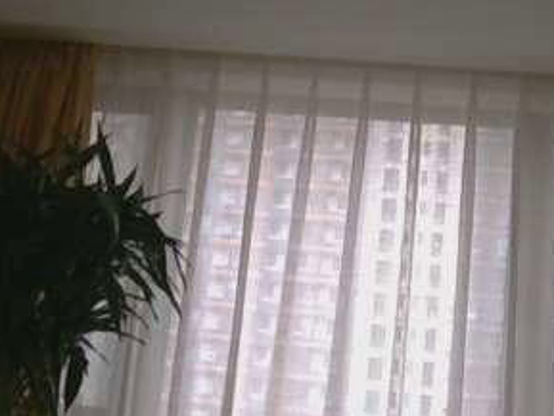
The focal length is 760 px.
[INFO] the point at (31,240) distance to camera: 72.9in
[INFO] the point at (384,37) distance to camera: 97.5in
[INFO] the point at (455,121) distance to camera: 108.4in
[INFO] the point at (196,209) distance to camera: 108.5in
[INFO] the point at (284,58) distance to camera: 113.6in
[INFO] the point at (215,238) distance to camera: 106.9in
